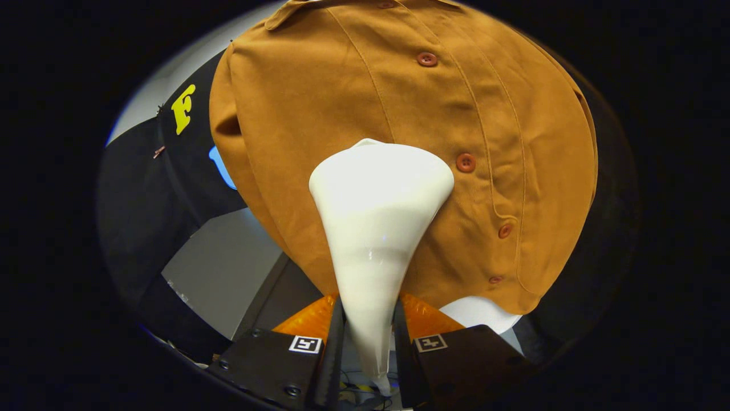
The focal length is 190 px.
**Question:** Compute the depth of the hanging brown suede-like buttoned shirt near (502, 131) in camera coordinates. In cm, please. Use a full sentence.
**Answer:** The hanging brown suede-like buttoned shirt near (502, 131) has a depth from the camera of 10.8 cm.

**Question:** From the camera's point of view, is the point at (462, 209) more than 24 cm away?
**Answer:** no

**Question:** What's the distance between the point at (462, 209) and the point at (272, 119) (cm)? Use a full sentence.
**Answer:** Going straight from the point at (462, 209) to the point at (272, 119) covers 19.1 cm.

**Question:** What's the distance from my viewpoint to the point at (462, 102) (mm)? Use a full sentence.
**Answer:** The point at (462, 102) is at a depth of 104 mm.

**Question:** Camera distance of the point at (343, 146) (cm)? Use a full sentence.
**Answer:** Seen from the camera, the point at (343, 146) lies at a depth of 14.1 cm.

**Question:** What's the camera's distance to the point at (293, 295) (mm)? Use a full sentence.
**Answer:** The point at (293, 295) lies at roughly 172 mm from the camera.

